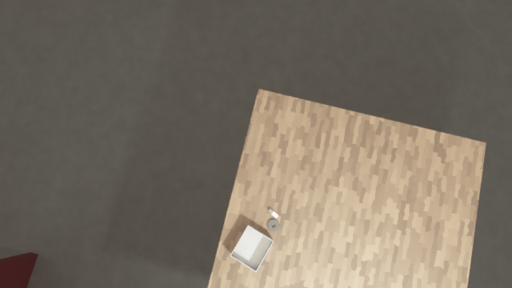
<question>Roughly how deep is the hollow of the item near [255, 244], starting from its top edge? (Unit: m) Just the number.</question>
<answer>0.043</answer>
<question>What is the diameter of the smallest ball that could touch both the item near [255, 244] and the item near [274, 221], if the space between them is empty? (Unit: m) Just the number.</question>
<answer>0.019</answer>
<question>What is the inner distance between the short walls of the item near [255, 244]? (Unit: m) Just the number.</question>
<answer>0.106</answer>
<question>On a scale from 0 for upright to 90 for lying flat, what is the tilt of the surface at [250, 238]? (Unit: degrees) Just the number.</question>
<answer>90</answer>
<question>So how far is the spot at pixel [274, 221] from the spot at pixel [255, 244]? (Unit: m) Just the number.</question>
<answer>0.097</answer>
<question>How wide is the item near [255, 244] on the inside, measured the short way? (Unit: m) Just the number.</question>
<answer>0.092</answer>
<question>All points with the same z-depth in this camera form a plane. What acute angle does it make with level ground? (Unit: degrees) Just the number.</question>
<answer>10</answer>
